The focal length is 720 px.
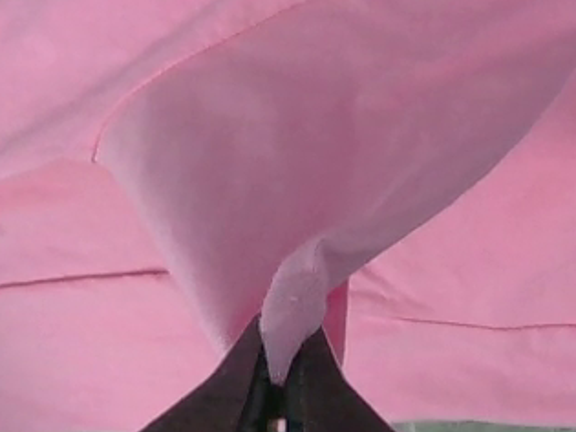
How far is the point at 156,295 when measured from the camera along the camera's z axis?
385 millimetres

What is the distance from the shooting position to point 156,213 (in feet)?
0.972

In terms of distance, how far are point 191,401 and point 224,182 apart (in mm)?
187

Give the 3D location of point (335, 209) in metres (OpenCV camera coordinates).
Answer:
(0.017, -0.002, 0.255)

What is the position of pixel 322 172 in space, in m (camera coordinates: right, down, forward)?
(0.013, -0.015, 0.260)

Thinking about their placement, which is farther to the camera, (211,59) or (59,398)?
(59,398)

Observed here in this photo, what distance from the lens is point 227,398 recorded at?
0.315 feet

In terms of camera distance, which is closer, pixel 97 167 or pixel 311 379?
pixel 311 379

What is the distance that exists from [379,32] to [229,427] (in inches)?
7.66

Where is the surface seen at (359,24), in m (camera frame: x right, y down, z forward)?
(0.026, -0.068, 0.258)

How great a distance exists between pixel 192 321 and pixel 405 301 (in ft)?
0.397

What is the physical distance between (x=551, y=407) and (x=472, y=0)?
0.183 m

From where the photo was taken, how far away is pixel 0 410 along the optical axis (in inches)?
19.94

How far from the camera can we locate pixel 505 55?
237mm

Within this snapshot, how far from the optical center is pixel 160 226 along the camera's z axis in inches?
11.63

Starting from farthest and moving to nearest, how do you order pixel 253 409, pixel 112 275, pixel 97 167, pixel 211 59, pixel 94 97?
pixel 112 275
pixel 97 167
pixel 94 97
pixel 211 59
pixel 253 409

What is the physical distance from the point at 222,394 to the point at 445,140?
16.2 centimetres

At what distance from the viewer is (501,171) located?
275 millimetres

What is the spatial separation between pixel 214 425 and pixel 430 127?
175mm

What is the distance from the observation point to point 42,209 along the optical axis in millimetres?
388

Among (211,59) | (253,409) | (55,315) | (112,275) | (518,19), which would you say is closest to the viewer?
(253,409)

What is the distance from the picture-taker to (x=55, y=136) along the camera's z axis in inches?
13.43

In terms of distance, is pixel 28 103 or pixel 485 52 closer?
pixel 485 52
